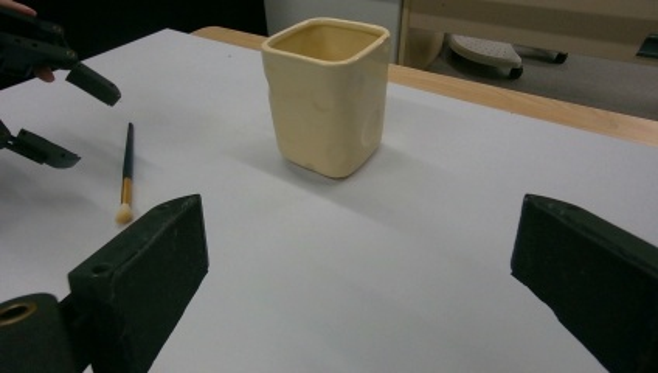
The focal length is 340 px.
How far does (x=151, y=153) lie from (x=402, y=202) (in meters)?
0.254

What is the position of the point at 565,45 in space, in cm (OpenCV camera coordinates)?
(82.2, -48.9, 115.3)

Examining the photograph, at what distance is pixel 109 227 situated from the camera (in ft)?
0.882

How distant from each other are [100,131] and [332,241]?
30.6 cm

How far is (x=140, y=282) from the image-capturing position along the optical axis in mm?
65

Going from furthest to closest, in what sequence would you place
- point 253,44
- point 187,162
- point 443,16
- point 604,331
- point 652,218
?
1. point 443,16
2. point 253,44
3. point 187,162
4. point 652,218
5. point 604,331

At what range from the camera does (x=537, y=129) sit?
345 mm

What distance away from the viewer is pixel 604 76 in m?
1.628

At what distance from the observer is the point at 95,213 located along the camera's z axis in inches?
11.07

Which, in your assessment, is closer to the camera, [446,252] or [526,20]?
[446,252]

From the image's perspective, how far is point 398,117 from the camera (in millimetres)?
371

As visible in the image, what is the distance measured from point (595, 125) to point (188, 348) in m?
0.446

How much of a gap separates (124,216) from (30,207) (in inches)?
3.88

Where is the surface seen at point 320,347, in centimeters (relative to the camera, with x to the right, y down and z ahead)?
(-0.4, 9.3, 19.5)

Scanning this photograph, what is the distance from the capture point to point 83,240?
261 millimetres

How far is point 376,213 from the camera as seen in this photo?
10.56 inches

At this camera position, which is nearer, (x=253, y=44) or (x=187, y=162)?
(x=187, y=162)

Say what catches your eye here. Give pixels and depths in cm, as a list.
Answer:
- brush (126, 176): 30.7 cm
- cup (329, 94): 23.5 cm
